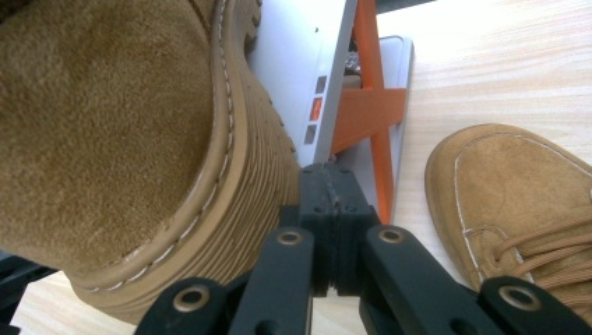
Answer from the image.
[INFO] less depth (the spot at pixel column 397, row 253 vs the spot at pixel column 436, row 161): The spot at pixel column 397, row 253.
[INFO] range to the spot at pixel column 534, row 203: 17.0 cm.
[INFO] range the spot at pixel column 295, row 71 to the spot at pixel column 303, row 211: 10.3 cm.
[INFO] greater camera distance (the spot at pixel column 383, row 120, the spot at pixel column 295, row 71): The spot at pixel column 383, row 120.
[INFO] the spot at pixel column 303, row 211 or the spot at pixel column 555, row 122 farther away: The spot at pixel column 555, row 122.
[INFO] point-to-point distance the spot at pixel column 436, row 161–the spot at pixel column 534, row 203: 7.3 cm.
